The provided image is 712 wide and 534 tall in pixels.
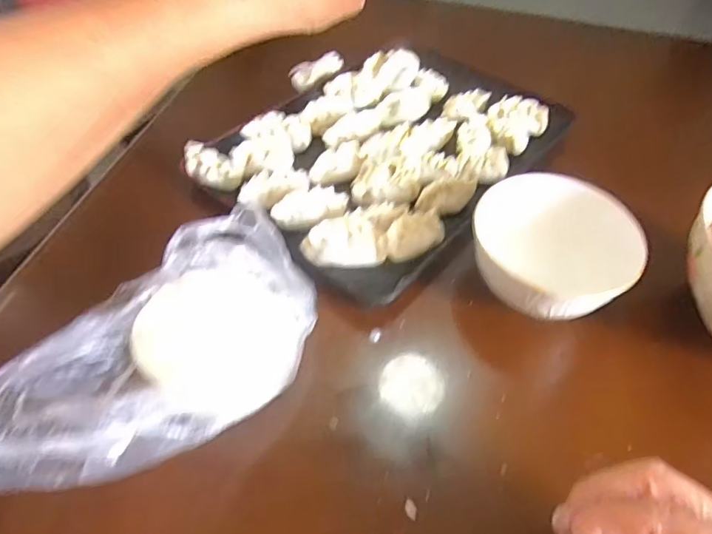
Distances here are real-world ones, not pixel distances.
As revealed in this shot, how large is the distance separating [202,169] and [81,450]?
258 mm

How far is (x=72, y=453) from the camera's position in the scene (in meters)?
0.228

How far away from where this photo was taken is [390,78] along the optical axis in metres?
0.528

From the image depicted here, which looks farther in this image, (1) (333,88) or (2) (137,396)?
(1) (333,88)

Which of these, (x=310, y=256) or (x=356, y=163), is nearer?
(x=310, y=256)

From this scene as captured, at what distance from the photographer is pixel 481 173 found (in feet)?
1.456

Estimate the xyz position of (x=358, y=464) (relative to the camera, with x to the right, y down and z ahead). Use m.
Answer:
(0.002, 0.129, 0.332)

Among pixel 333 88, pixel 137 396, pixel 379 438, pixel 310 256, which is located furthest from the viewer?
pixel 333 88

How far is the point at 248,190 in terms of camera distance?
0.411m

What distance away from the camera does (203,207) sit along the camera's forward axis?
432mm

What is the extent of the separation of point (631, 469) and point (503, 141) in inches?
12.26

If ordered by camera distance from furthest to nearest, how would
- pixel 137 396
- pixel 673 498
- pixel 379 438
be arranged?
pixel 379 438, pixel 137 396, pixel 673 498

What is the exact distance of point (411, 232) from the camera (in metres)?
0.383

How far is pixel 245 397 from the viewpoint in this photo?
29.6cm

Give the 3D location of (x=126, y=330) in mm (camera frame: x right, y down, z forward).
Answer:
(-136, 37, 303)

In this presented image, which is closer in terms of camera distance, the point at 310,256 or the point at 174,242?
the point at 174,242

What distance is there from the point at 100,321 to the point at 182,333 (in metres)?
0.048

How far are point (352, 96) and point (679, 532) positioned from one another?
1.430ft

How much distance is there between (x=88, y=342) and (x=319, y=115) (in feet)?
0.960

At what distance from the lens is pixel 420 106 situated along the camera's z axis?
505 mm

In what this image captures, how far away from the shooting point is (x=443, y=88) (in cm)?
52.9

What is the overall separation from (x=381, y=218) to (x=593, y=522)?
0.805 ft

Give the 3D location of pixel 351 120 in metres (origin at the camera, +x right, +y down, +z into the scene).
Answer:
(-0.004, -0.138, 0.481)
